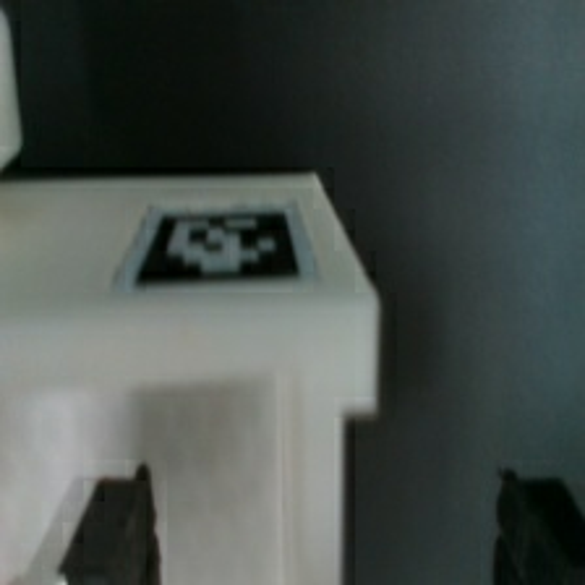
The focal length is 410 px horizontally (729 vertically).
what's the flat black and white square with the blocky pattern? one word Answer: Marker
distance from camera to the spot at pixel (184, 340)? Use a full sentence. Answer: Relative to the camera, the spot at pixel (184, 340) sits at a depth of 42 mm.
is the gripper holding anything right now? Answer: No, the two dark fingers are apart with nothing gripped between them.
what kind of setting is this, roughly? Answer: A white box-like piece of furniture stands against a plain dark grey background.
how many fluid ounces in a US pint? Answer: 16 fluid ounces
